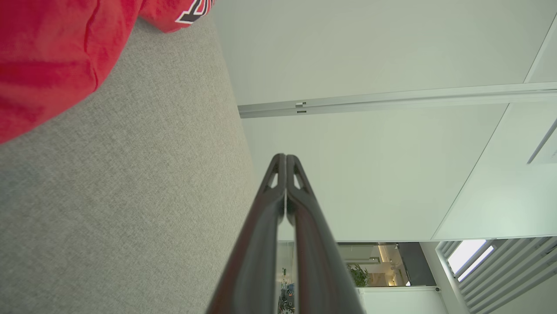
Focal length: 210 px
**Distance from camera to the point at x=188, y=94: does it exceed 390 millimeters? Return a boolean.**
False

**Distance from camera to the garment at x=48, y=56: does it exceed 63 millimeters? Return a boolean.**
True

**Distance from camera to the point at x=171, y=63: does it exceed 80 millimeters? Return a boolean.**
True

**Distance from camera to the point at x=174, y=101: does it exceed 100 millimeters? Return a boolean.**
True

